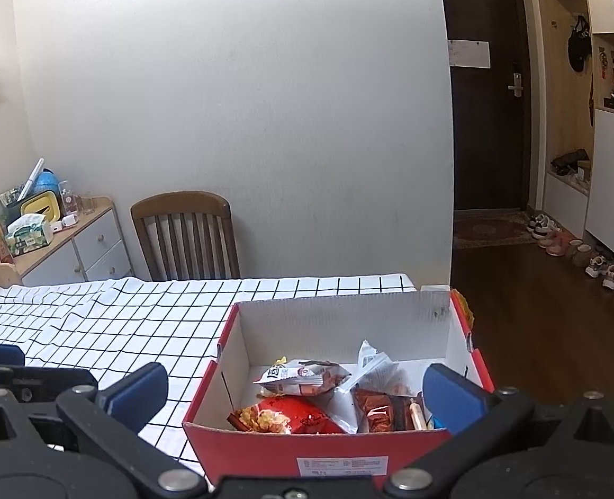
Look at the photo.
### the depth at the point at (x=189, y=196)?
4.2 feet

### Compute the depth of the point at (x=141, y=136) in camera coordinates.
4.2 feet

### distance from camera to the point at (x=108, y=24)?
3.6 feet

